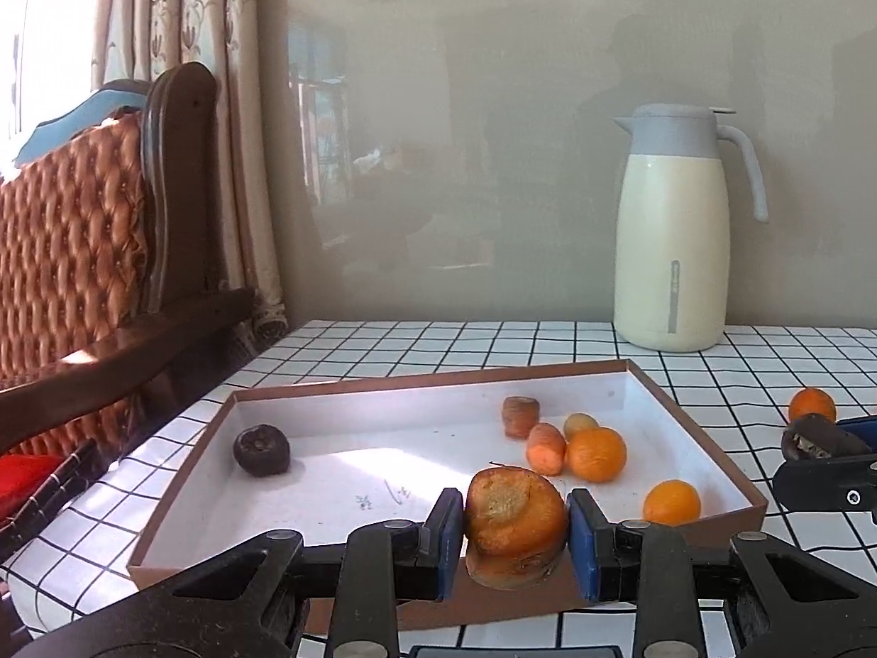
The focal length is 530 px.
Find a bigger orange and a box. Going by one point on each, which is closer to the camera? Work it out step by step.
Bigger orange: at (597, 452), depth ≈ 33.5 cm
Box: at (376, 448), depth ≈ 38.7 cm
Comparison: 33.5 < 38.7
Answer: bigger orange
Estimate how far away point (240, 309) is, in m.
0.638
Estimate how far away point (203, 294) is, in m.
0.604
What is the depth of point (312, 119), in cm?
64.3
